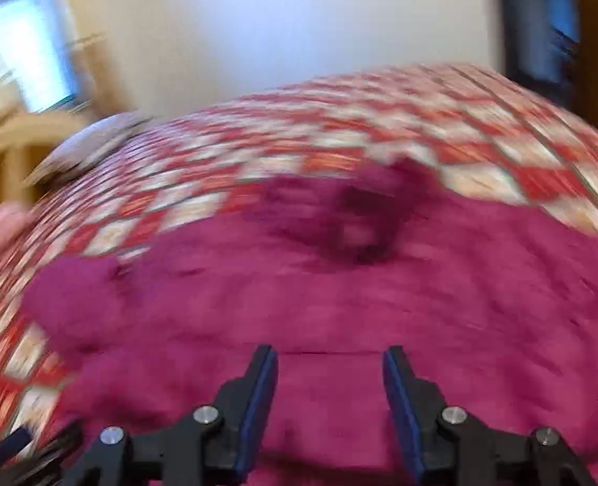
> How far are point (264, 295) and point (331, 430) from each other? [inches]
4.7
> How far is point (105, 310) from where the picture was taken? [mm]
265
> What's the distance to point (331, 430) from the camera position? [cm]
14.6
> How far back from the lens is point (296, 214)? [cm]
30.3
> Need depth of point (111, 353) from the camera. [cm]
22.6
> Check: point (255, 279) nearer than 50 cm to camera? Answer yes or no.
Yes.
